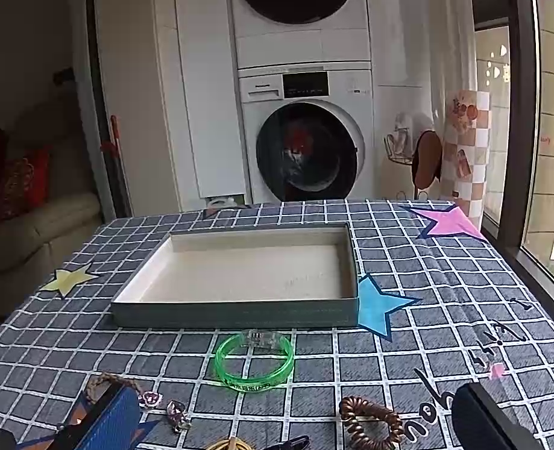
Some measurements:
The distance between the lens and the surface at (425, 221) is 2.1 feet.
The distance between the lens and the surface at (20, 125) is 5.9 feet.
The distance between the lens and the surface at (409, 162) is 4.9 feet.
